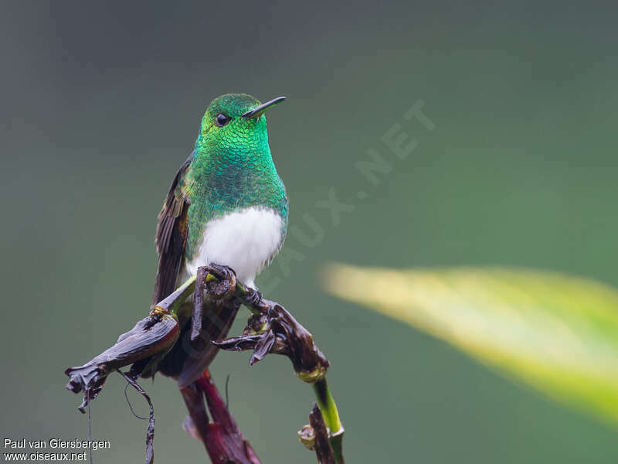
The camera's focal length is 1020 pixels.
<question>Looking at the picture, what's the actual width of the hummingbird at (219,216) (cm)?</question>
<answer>3.5</answer>
